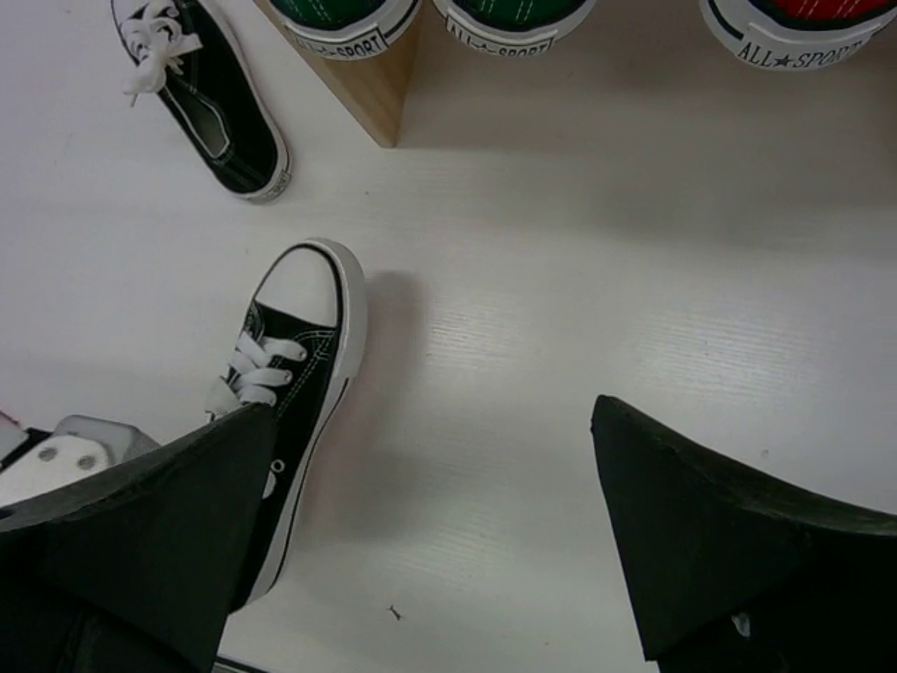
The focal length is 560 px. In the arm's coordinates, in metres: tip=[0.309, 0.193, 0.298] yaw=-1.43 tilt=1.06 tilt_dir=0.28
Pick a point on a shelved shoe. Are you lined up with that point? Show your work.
Shelved shoe: at (786, 35)
Going straight down, the gripper lands at: (535, 426)
Gap right in the picture ≈ 0.106 m
Gap up in the picture ≈ 0.114 m
Picture right, in the arm's axes = (cos(yaw), sin(yaw)) = (cos(-1.43), sin(-1.43)) = (0.140, -0.990)
Picture up, in the arm's axes = (-sin(yaw), cos(yaw)) = (0.990, 0.140)
Move = gap right · picture right + gap up · picture up = 0.106 · (0.140, -0.990) + 0.114 · (0.990, 0.140) = (0.128, -0.089) m
Target = tip + move = (0.309, 0.193) + (0.128, -0.089) = (0.437, 0.104) m
Length of the move = √(0.128² + (-0.089)²) = 0.156 m
Lined up (within 0.02 m)? 0.156 ≥ 0.02, so no
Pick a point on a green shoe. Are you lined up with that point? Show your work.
Green shoe: at (338, 28)
Going straight down, the gripper lands at: (535, 426)
Gap right in the picture ≈ -0.044 m
Gap up in the picture ≈ 0.145 m
Picture right, in the arm's axes = (cos(yaw), sin(yaw)) = (cos(-1.43), sin(-1.43)) = (0.140, -0.990)
Picture up, in the arm's axes = (-sin(yaw), cos(yaw)) = (0.990, 0.140)
Move = gap right · picture right + gap up · picture up = -0.044 · (0.140, -0.990) + 0.145 · (0.990, 0.140) = (0.137, 0.064) m
Target = tip + move = (0.309, 0.193) + (0.137, 0.064) = (0.446, 0.257) m
Length of the move = √(0.137² + 0.064²) = 0.151 m
Lined up (within 0.02 m)? 0.151 ≥ 0.02, so no
